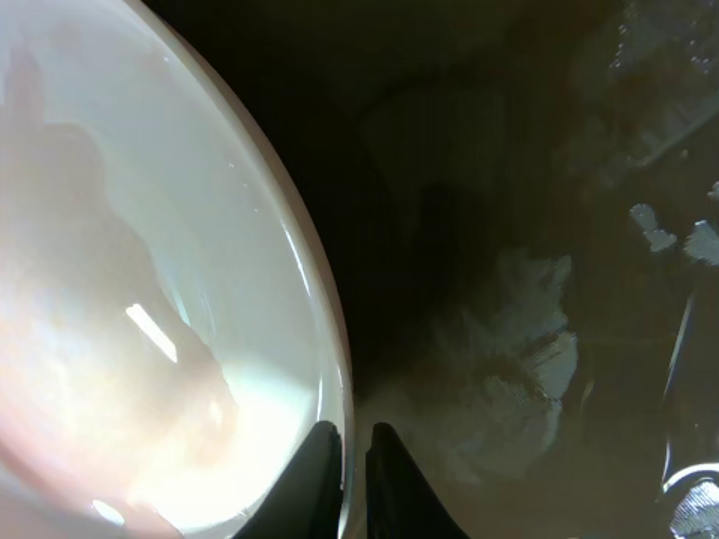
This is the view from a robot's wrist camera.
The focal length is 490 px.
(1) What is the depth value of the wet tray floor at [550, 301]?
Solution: Roughly 9.0 centimetres from the viewpoint.
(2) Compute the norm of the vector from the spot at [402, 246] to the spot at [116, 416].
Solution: Best guess: 9.6 centimetres.
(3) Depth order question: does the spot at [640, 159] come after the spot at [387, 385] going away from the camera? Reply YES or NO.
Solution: NO.
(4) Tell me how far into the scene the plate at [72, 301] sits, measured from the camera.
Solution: 12.5 centimetres or so.
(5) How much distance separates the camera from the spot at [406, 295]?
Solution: Approximately 9.9 centimetres.
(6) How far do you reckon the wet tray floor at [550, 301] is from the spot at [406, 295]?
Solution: About 2.7 centimetres.
